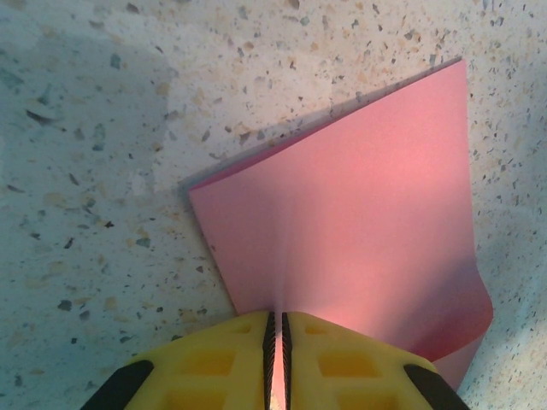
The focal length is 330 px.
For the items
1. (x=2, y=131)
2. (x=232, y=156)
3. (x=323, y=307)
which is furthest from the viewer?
(x=323, y=307)

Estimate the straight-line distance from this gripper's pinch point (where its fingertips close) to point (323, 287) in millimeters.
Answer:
17

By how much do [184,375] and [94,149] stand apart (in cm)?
4.6

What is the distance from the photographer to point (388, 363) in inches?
2.47

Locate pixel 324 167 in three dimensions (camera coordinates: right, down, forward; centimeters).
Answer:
(1.3, -1.0, 8.8)

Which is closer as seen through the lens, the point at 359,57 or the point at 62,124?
the point at 62,124

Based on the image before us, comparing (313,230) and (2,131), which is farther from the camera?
(313,230)

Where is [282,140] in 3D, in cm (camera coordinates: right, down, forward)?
(0.2, -1.6, 8.2)

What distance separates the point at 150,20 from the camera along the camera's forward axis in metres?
0.063

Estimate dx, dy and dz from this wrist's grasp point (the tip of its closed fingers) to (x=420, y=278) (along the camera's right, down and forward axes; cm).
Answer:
(5.2, -0.8, 2.6)

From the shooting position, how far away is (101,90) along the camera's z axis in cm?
6.2

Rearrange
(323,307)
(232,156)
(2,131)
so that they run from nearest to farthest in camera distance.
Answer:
(2,131)
(232,156)
(323,307)

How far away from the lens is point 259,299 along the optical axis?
8.9cm

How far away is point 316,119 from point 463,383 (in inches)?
6.03

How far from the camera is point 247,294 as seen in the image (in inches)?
3.41

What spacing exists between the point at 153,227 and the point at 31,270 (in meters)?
0.024

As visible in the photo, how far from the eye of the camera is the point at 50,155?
0.199 feet

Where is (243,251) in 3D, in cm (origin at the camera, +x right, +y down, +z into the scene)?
(-0.8, 1.2, 8.3)

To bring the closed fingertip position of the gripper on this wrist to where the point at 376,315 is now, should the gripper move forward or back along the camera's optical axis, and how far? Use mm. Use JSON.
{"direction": "forward", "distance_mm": 20}

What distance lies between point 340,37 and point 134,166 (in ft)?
0.191

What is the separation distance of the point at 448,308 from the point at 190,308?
0.106 meters

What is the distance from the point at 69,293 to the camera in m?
0.068

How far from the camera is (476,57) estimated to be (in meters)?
0.106

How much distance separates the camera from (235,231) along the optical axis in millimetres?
80

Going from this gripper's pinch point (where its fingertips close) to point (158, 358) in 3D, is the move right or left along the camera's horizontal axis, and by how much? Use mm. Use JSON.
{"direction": "left", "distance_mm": 24}

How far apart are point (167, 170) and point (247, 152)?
1.9 cm
